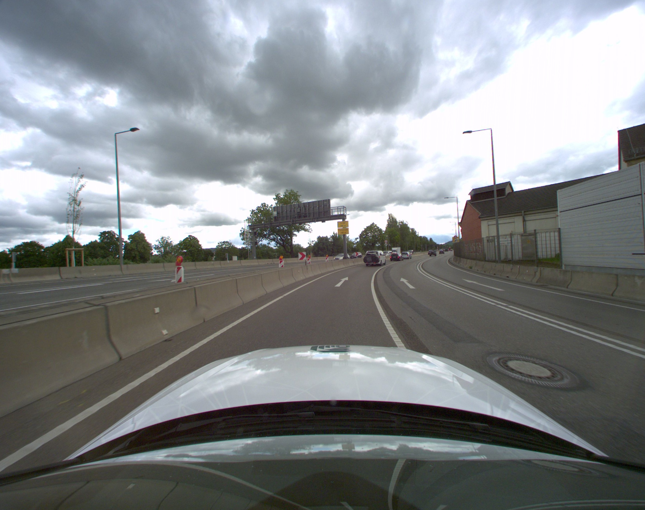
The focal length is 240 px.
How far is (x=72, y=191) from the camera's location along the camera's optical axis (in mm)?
17238

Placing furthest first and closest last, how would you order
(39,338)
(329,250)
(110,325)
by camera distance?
(329,250)
(110,325)
(39,338)

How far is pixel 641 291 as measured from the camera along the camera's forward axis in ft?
26.9

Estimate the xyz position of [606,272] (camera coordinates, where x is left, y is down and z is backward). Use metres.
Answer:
(-10.96, 0.74, -9.47)

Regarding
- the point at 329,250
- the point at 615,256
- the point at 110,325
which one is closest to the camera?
the point at 110,325

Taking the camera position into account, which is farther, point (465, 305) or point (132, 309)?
point (465, 305)

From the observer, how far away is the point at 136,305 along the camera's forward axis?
13.2 feet

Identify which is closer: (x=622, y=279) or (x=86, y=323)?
(x=86, y=323)

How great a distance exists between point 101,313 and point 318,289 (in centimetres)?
788

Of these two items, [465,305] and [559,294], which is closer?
[465,305]

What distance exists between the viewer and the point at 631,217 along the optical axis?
9566 mm

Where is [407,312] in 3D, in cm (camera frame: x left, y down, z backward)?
(-214, 154, -638)

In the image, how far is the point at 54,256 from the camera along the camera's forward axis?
2932 inches

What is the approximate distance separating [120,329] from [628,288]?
48.6 ft

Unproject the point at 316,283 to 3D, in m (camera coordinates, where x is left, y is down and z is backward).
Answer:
(0.58, 1.57, -12.81)

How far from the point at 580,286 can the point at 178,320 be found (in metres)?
15.0

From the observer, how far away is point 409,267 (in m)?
26.5

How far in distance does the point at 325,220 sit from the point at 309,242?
28.9 meters

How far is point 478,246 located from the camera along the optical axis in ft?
73.3

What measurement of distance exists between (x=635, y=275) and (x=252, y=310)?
42.6 ft

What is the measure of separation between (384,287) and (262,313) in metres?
6.47

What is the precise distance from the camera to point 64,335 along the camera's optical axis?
297 centimetres

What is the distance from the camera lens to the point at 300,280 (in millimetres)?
14286
